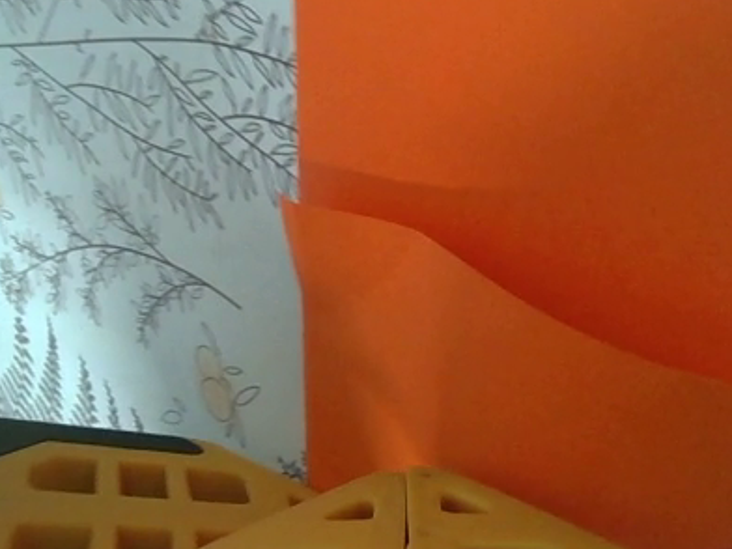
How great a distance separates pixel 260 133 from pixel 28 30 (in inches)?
3.30

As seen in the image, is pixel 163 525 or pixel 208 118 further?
pixel 208 118

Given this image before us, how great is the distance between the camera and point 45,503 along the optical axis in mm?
107

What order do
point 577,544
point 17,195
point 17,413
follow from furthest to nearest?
point 17,413, point 17,195, point 577,544

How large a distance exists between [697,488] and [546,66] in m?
0.048

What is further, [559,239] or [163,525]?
[163,525]

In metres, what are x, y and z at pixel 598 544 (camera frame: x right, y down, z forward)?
(0.023, 0.026, 0.072)

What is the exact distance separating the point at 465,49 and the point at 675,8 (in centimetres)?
2.5

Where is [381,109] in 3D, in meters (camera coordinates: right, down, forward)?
(0.002, -0.022, 0.098)

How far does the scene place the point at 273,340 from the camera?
5.25 inches

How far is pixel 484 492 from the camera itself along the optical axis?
0.275ft

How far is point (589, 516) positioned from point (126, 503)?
6.7 centimetres

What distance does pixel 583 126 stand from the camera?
0.257 feet

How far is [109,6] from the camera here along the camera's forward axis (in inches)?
5.58

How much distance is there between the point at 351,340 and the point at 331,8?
0.157ft

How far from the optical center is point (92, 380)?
0.643ft

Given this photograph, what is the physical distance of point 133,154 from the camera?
5.93 inches

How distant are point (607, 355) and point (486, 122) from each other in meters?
0.031

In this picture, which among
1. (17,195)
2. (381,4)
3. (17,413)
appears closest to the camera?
(381,4)

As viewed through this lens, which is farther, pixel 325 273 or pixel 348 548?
pixel 325 273

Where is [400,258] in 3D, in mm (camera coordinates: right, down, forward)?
(5, -2, 99)

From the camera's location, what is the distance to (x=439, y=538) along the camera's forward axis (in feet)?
0.243

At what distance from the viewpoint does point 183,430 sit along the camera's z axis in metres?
0.167
